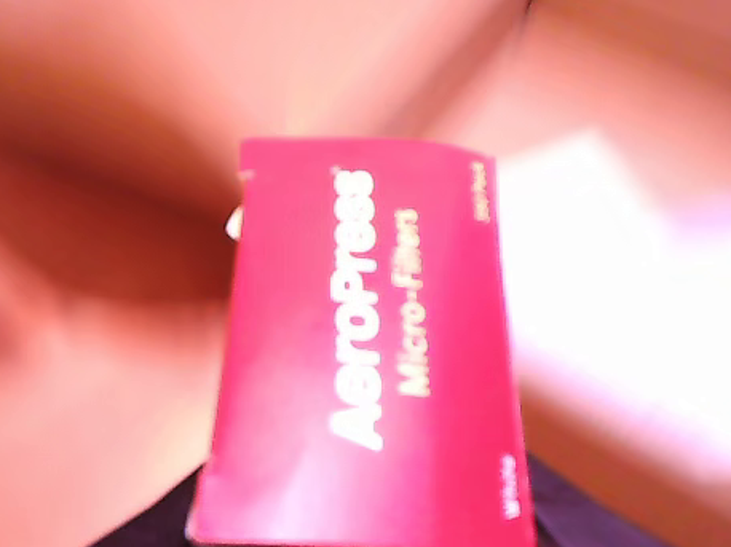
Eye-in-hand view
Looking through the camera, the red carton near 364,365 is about 8.5 centimetres away.
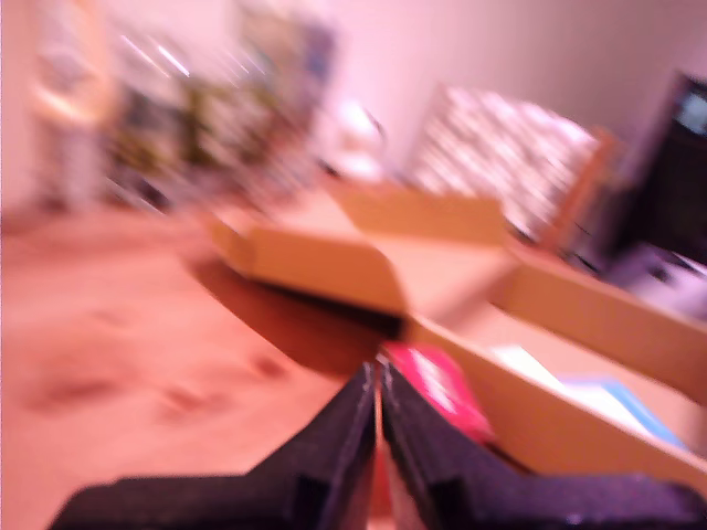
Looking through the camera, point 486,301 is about 50.1 centimetres away.
